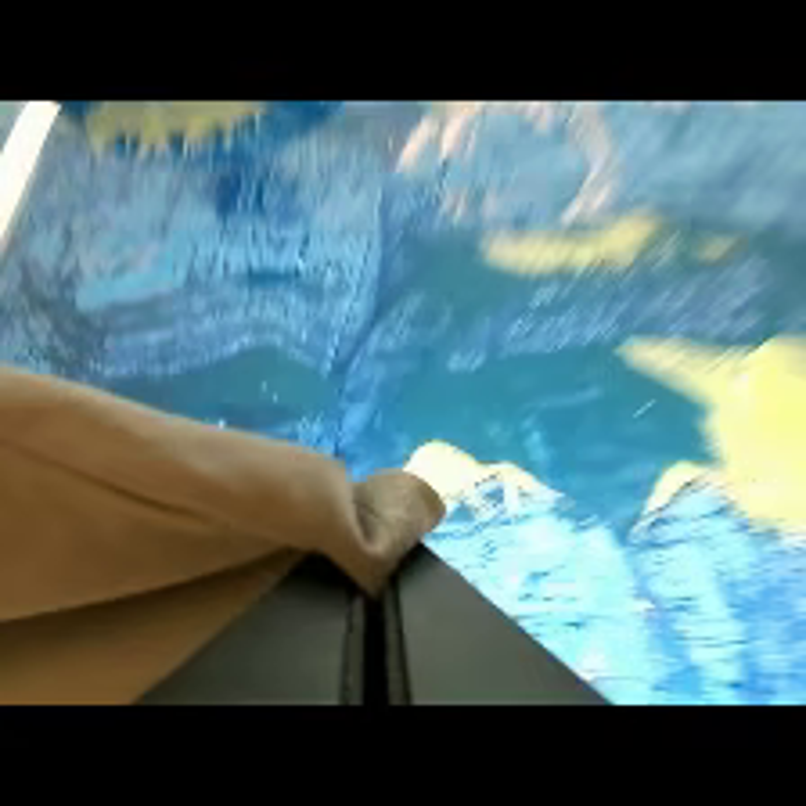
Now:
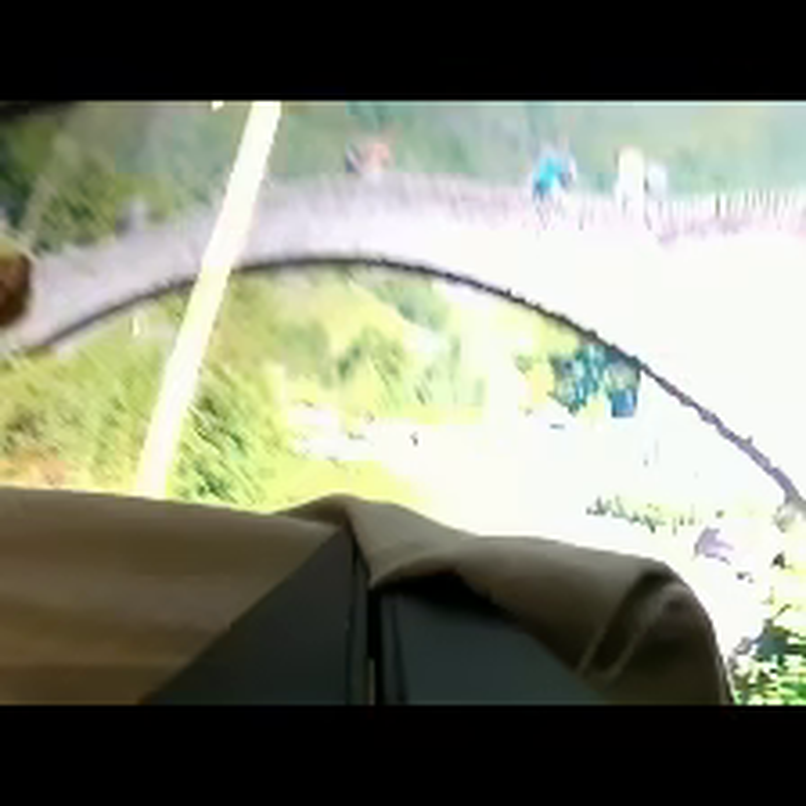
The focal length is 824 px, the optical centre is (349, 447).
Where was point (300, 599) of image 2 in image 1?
on the gripper
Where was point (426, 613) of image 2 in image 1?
on the gripper
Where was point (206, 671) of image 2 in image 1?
on the gripper
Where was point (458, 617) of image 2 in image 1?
on the gripper
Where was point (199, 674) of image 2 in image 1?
on the gripper
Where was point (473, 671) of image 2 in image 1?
on the gripper
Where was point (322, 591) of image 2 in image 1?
on the gripper
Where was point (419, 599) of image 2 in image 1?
on the gripper
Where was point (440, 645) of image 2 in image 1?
on the gripper
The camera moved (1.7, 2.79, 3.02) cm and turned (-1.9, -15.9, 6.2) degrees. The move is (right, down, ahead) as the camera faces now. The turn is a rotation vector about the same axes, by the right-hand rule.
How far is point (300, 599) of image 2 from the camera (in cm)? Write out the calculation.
Match in image 1: it moves with the camera, so can't triangulate
Estimated depth ≈ 12.6 cm
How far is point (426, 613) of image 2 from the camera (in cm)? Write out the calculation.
Match in image 1: it moves with the camera, so can't triangulate
Estimated depth ≈ 12.2 cm
